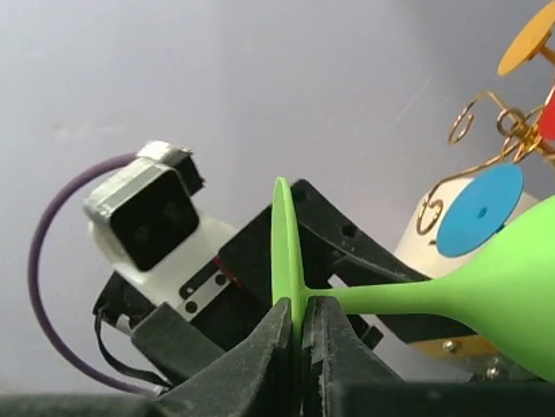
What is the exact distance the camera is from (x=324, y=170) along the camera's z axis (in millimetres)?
809

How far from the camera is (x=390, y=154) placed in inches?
32.09

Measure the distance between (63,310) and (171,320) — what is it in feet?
1.992

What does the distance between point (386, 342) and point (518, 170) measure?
560 mm

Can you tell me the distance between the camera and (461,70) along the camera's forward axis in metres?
0.816

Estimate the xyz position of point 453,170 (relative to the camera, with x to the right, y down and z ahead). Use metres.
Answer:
(0.280, -0.061, 0.824)

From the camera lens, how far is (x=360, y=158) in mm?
812

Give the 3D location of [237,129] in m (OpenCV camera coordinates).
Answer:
(-0.057, -0.114, 0.795)

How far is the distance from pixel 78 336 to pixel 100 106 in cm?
33.0

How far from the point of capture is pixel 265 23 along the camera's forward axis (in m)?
0.788

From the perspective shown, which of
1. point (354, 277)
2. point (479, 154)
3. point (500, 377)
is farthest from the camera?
point (479, 154)

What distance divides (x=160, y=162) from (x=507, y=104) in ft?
2.356

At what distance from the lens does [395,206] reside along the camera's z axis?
0.820 meters

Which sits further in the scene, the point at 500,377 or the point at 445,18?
the point at 445,18

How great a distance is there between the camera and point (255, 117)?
0.796 meters

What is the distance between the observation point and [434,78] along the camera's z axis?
81.4cm

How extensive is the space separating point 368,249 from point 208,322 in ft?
0.282

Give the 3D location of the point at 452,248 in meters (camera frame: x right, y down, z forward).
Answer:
(0.114, 0.026, 0.335)

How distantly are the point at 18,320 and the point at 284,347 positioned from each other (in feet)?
2.555

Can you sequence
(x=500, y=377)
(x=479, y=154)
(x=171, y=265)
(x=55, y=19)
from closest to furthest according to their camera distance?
(x=171, y=265) < (x=500, y=377) < (x=55, y=19) < (x=479, y=154)

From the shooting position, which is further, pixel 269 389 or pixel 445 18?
pixel 445 18

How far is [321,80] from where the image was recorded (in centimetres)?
80.0

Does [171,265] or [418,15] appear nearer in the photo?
[171,265]
